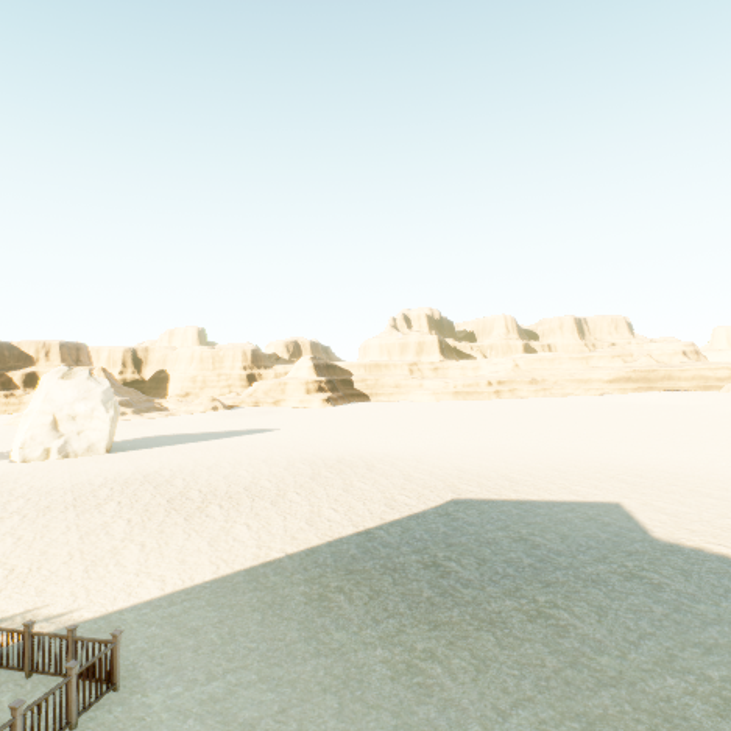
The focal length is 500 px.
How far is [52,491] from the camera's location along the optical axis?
26308 mm

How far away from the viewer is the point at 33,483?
93.7ft

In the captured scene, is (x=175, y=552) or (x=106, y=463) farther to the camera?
(x=106, y=463)

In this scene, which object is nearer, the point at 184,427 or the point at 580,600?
the point at 580,600

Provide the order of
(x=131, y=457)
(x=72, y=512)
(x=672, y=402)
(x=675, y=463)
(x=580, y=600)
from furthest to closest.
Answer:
(x=672, y=402) > (x=131, y=457) > (x=675, y=463) > (x=72, y=512) > (x=580, y=600)

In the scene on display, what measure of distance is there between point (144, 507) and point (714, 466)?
95.2 feet

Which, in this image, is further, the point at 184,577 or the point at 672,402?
the point at 672,402

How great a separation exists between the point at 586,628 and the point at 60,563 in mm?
15096

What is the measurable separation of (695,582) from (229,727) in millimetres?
11662

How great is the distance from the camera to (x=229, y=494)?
24317mm

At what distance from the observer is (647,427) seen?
45.1 m

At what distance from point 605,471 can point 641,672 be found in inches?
757

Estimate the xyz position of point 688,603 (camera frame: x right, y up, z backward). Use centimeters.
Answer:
(746, -553, -1194)

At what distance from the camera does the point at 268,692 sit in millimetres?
9052

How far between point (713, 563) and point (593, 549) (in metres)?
3.02

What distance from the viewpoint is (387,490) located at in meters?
24.3

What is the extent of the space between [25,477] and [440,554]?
1088 inches

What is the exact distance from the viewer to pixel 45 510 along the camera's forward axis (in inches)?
883

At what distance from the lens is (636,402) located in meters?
74.1

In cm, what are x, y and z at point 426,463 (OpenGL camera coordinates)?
(369, -605, -3097)

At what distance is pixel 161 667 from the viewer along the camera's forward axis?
9.91m

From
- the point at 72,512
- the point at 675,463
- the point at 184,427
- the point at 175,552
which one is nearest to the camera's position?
the point at 175,552

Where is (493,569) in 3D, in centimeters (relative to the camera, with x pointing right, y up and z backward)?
(355, -572, -1427)
